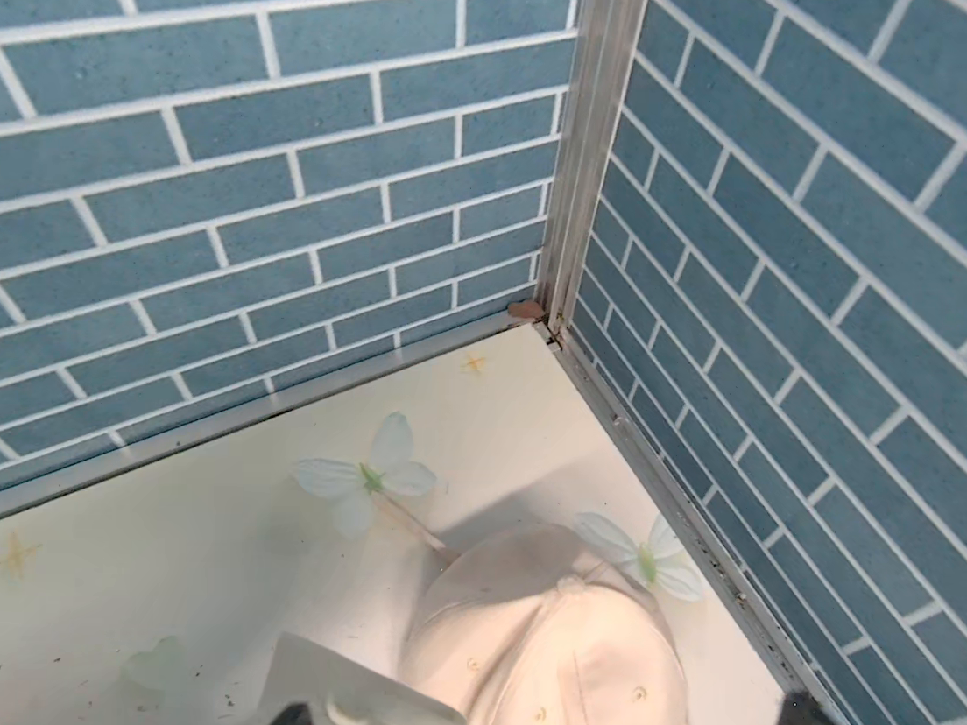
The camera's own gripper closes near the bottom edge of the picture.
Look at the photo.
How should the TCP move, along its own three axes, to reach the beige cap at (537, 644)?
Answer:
Right 0.2 cm, down 21.0 cm, forward 19.7 cm
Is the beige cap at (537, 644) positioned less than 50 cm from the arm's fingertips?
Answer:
Yes
